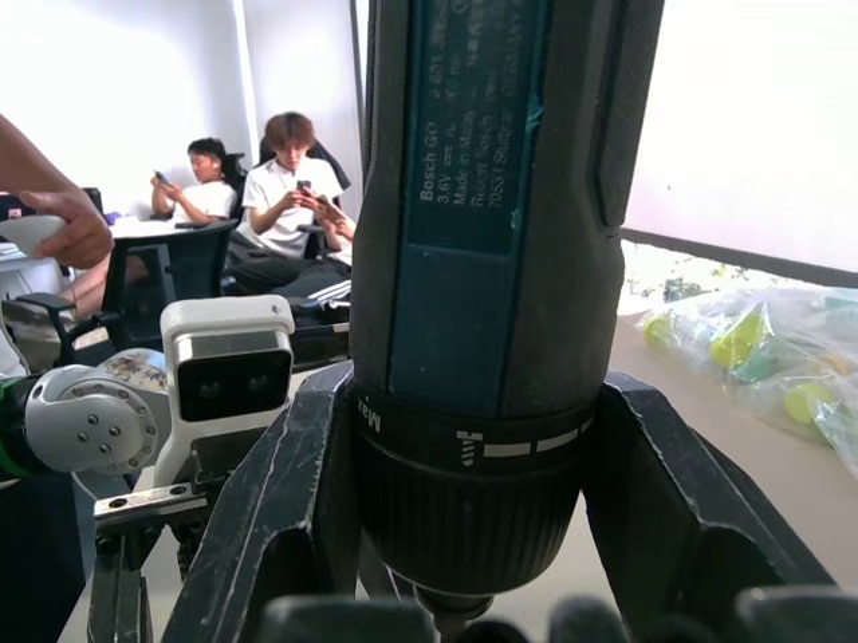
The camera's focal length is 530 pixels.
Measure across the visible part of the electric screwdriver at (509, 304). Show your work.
Physical size ≈ 3.5 cm
Edge pixels: (354, 293), (614, 313)
Size in the image = √((614 − 354)² + (313 − 293)²) = 261 px
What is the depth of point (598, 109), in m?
0.06
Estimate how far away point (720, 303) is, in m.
0.60
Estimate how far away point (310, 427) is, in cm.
6.9
